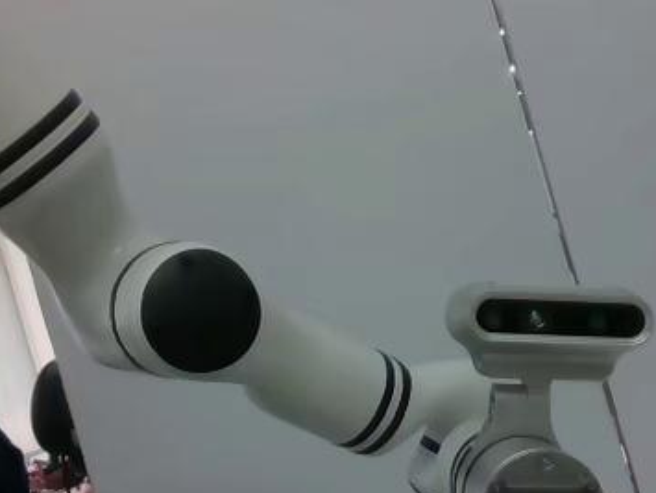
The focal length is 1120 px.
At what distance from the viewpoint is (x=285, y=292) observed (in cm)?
84.8

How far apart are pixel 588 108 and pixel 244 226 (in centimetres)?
27.3

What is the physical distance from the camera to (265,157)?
33.55 inches

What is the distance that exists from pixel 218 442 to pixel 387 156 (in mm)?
254

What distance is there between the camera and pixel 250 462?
85.7 centimetres

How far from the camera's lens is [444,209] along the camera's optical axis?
84.2 cm

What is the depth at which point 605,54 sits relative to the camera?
32.79 inches

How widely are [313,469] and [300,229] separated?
18.4 cm

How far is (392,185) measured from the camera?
2.772 ft

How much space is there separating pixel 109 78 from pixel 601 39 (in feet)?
1.21

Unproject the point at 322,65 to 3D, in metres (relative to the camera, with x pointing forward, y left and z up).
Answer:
(0.851, 0.004, 0.136)

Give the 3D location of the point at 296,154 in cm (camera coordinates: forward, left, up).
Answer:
(85.1, 2.3, 7.0)

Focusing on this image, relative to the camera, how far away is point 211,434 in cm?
86.0

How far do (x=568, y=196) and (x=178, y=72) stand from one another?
1.008 feet

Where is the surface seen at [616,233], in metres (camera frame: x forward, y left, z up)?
(0.832, -0.217, 0.010)

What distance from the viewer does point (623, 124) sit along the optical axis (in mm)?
832

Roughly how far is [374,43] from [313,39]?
46 millimetres

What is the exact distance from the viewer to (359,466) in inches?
33.46
